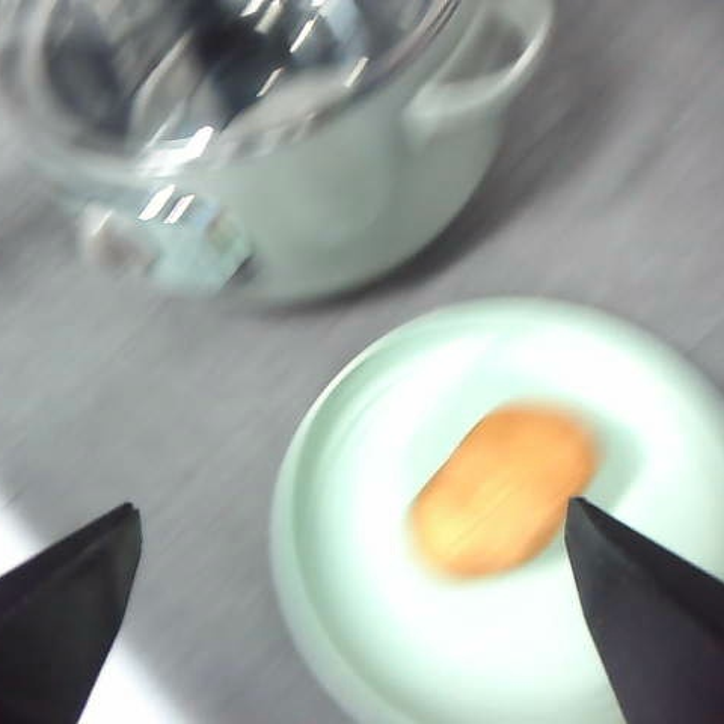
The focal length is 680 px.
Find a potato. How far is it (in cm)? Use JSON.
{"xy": [489, 509], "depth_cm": 26.6}
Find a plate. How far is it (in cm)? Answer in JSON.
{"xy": [406, 644], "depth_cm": 30.3}
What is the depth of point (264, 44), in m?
0.422
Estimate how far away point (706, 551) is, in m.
0.286
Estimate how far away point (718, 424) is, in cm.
28.9
